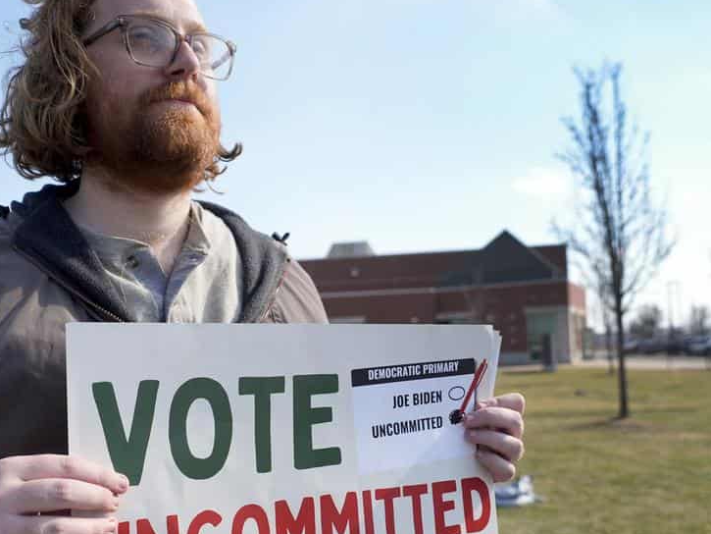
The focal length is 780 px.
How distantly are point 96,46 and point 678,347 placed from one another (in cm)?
6708

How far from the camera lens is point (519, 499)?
7.80m

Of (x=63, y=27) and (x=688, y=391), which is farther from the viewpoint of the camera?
(x=688, y=391)

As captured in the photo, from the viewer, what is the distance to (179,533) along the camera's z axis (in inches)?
55.7

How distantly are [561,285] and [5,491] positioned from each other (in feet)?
175

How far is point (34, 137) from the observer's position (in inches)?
67.5

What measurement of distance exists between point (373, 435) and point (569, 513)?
6421mm

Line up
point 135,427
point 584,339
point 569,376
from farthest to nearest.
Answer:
point 584,339, point 569,376, point 135,427

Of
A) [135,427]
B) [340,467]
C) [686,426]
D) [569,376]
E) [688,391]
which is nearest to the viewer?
[135,427]

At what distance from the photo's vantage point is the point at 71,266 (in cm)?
149

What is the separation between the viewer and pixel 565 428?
14.7m

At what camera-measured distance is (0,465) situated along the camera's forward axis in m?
1.16

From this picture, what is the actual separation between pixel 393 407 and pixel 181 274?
561 mm

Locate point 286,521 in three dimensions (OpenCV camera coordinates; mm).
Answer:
(-139, 513, 1550)

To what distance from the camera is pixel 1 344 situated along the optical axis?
4.37ft

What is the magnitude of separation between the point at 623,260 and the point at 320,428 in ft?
53.8

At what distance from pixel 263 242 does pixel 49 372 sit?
701 mm

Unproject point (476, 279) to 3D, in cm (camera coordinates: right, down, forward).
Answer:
(821, 86, 5519)

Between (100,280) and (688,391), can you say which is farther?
(688,391)

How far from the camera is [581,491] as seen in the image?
28.2 ft

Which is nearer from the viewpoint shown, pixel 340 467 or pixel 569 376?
pixel 340 467

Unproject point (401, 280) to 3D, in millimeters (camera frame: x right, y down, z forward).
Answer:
(3165, 949, 56068)

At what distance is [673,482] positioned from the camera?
9.10 meters
